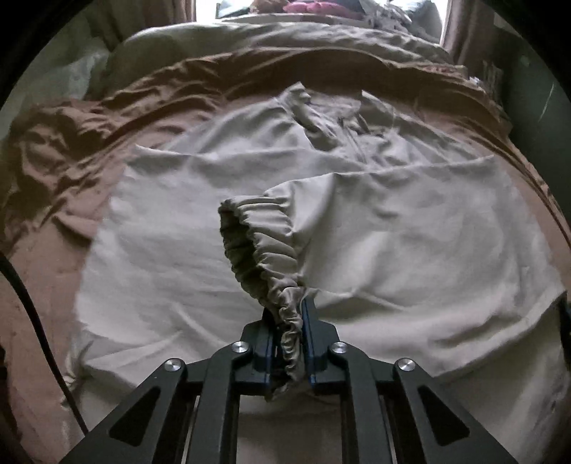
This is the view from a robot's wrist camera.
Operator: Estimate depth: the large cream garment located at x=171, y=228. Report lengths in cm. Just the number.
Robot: 18.8
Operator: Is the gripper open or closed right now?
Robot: It looks closed, with its dark fingers pinching a fold of the cloth.
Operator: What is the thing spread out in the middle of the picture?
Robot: It is a piece of pale, greyish-white cloth that looks like a garment.
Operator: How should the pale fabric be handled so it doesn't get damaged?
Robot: Grip it gently and lift it slowly so it doesn't snag or stretch.
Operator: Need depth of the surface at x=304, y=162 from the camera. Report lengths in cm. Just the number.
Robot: 21.4
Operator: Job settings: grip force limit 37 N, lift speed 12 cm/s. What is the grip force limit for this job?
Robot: 37 N
